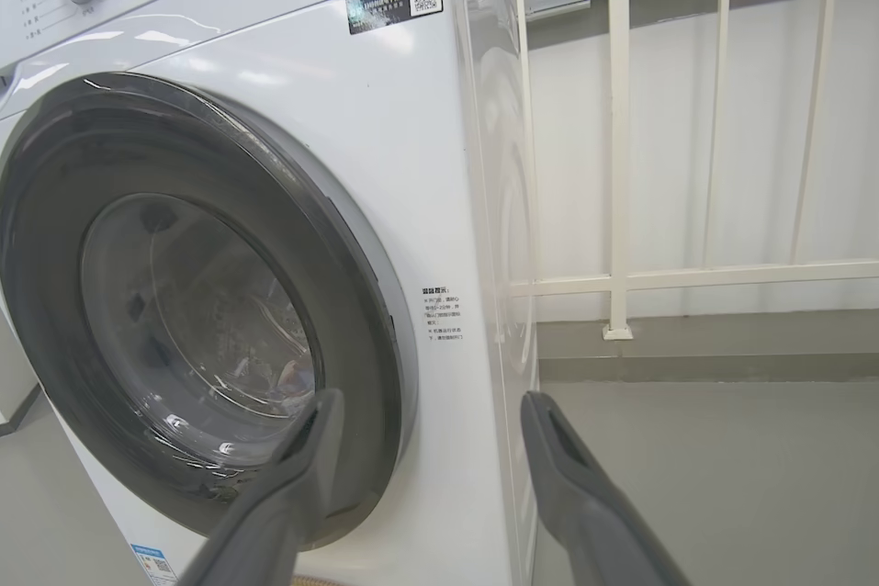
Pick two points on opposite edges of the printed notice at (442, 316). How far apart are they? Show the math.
Actual size ≈ 4.5 cm
Edge pixels: (440, 287), (445, 341)
Size in the image = √((445 − 440)² + (341 − 287)²) = 54 px
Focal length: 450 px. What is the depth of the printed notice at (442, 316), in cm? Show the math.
Distance from the camera = focal length × actual size / size in the image = 450 × 4.5 / 54 = 37.5 cm
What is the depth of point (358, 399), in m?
0.362
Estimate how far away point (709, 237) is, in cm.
100.1
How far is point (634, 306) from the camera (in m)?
1.204
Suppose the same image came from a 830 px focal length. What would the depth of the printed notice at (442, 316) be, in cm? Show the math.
Distance from the camera = focal length × actual size / size in the image = 830 × 4.5 / 54 = 69.2 cm
